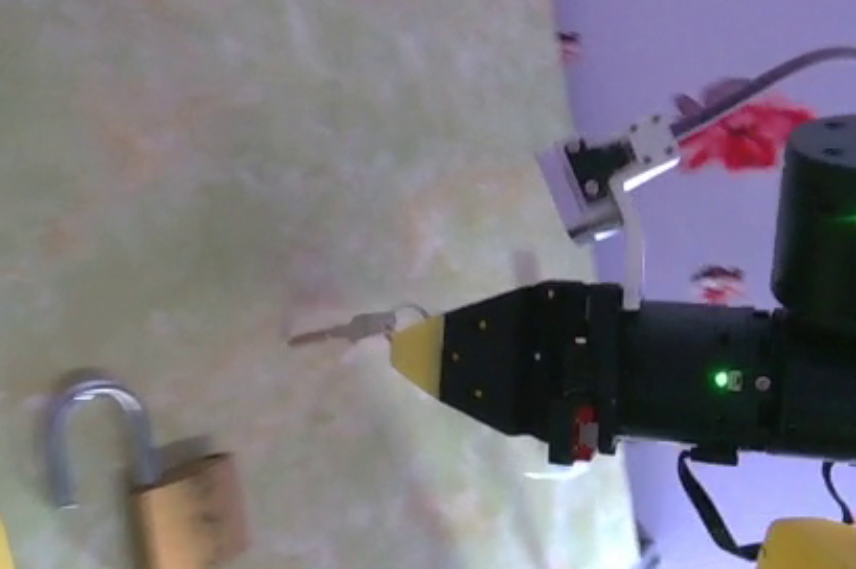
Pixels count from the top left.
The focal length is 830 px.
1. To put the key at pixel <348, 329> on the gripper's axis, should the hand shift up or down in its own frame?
down
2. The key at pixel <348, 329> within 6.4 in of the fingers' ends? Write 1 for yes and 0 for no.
0
